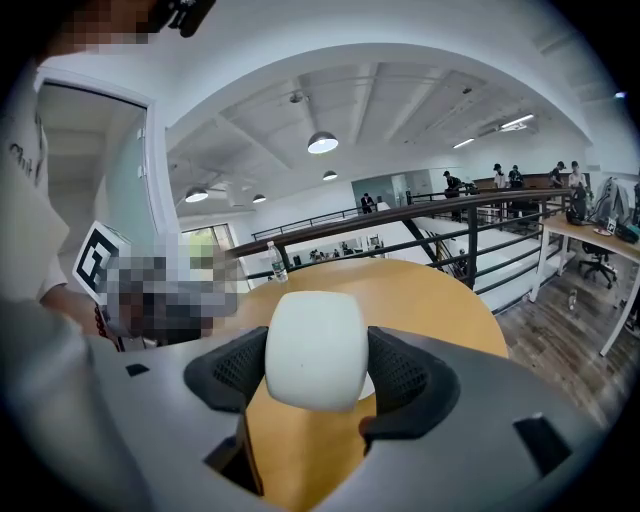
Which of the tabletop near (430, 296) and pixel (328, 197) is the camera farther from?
Pixel (328, 197)
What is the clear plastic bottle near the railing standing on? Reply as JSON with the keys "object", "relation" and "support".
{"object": "clear plastic bottle", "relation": "on", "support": "round wooden table"}
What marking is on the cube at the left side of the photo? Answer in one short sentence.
It has a black-and-white square marker pattern.
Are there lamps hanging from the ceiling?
Yes, there are.
